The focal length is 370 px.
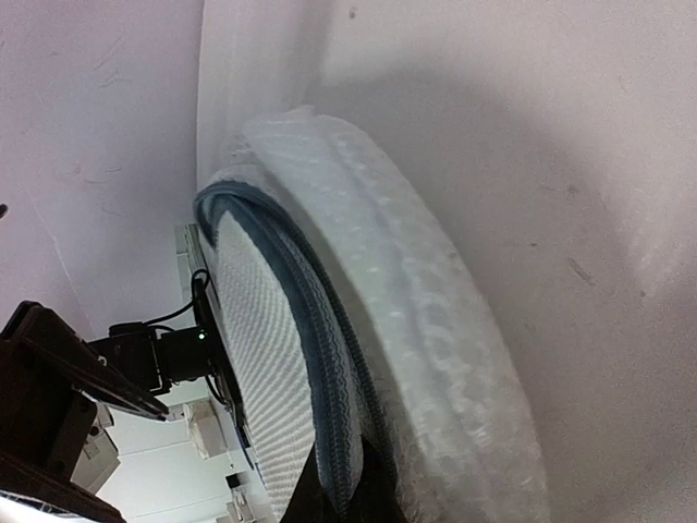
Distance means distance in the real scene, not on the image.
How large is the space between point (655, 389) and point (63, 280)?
2.166ft

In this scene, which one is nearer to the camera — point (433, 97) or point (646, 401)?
point (646, 401)

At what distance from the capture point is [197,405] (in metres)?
0.780

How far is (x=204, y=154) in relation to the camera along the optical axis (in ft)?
1.326

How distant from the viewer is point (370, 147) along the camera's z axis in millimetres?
105

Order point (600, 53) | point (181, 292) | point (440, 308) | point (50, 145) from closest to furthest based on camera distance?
point (600, 53) < point (440, 308) < point (50, 145) < point (181, 292)

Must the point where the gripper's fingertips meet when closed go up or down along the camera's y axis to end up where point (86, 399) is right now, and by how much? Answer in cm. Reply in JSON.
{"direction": "down", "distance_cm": 2.4}

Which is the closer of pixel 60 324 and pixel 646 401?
pixel 646 401

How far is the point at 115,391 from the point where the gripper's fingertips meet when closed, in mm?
105

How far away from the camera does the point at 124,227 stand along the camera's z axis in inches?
19.15

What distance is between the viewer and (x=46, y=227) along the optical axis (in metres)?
0.418

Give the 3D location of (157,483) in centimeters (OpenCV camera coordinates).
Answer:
(-98.4, 118.0, 159.7)

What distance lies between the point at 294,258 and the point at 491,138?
0.184 feet

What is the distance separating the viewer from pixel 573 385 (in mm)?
62

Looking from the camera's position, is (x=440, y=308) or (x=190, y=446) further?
(x=190, y=446)

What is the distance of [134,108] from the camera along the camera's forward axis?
391 mm

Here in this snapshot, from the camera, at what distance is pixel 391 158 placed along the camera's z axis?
0.341 feet

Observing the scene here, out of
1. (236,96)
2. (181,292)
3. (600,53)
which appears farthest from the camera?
(181,292)

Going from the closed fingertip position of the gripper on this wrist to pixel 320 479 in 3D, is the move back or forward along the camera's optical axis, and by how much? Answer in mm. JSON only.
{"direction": "back", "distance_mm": 24}

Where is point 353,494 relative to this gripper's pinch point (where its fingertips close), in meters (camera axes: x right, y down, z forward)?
(0.002, -0.004, -0.027)

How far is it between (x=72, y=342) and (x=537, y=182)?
0.603 ft

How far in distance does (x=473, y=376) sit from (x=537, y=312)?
0.019 meters

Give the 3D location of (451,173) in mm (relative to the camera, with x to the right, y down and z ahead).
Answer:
(26, -21, 85)

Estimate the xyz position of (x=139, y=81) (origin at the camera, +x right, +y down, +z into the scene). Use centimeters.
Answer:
(-24.5, -22.1, 37.3)

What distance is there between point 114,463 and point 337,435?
104.0 centimetres

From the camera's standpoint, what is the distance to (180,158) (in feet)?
1.529

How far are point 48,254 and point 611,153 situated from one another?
0.625 m
